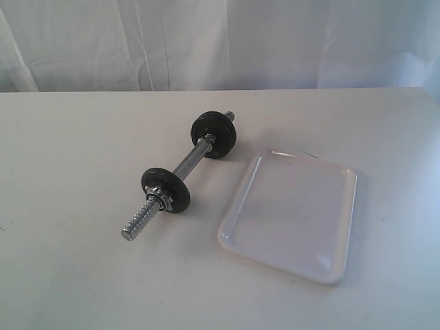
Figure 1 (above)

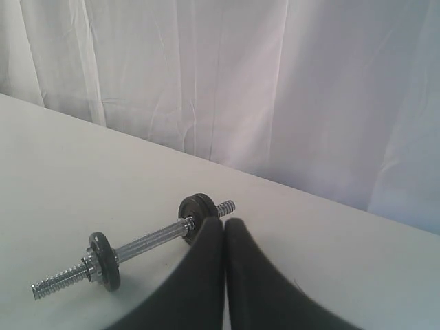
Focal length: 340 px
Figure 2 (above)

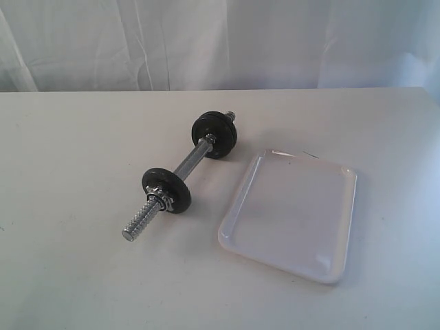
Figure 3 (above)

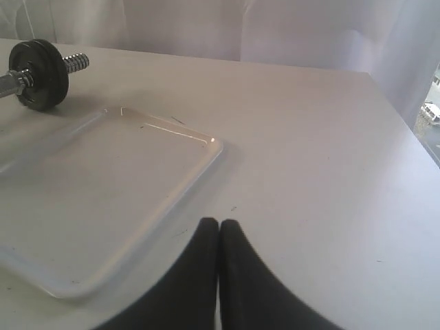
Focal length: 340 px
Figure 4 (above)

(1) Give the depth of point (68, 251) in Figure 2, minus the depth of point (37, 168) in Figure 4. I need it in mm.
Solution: 195 millimeters
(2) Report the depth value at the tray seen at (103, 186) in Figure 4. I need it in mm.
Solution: 372 millimeters
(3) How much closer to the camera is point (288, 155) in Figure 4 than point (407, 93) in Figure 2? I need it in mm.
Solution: 174 millimeters
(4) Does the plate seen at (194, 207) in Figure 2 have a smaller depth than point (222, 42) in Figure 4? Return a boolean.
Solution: true
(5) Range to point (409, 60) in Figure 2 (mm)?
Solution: 582 millimeters
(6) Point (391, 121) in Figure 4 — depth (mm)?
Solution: 506 millimeters
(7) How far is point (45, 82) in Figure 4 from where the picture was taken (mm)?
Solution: 440 millimeters
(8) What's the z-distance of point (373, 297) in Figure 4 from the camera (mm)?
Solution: 276 millimeters
